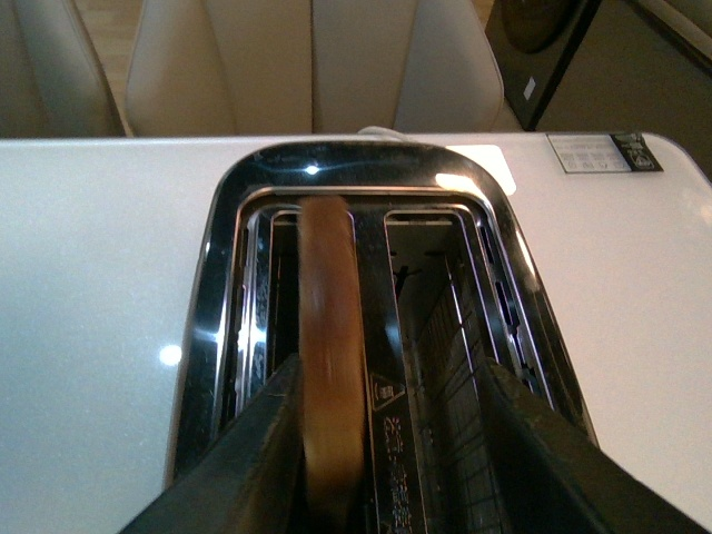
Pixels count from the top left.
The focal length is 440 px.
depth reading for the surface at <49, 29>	21 inches.
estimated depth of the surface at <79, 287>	15 inches.
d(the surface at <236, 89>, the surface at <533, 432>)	25 inches.
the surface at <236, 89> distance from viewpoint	24 inches.
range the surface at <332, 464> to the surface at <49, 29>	26 inches.
